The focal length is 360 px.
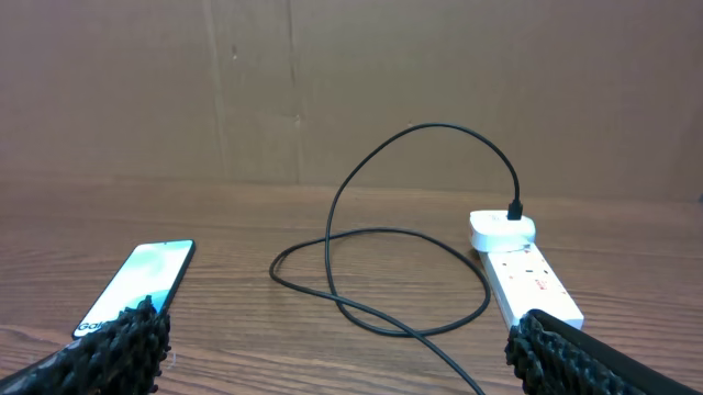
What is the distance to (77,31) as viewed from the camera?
0.603m

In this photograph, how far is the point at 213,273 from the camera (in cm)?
41.9

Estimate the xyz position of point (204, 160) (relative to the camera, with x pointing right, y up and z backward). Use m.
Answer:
(-0.270, 0.066, -0.669)

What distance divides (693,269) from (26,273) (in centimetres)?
78.9

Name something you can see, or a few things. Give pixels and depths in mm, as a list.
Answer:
- socket (527, 279): 361 mm
- brown cardboard wall (352, 89): 581 mm

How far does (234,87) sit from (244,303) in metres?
0.388

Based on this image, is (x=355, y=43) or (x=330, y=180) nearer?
(x=355, y=43)

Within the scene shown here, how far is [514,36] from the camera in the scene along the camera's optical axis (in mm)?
518

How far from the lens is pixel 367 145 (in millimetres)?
615

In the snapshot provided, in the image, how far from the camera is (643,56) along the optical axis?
0.504 meters

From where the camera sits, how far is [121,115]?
65.5 centimetres

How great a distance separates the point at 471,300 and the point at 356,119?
0.349 meters

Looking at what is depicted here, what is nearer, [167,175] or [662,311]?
[662,311]

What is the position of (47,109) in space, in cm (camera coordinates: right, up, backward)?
(-57.1, 16.5, -67.1)

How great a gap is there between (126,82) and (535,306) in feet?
2.331

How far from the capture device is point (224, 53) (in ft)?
1.922

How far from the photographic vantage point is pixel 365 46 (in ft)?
1.813

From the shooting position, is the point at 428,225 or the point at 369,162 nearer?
the point at 428,225
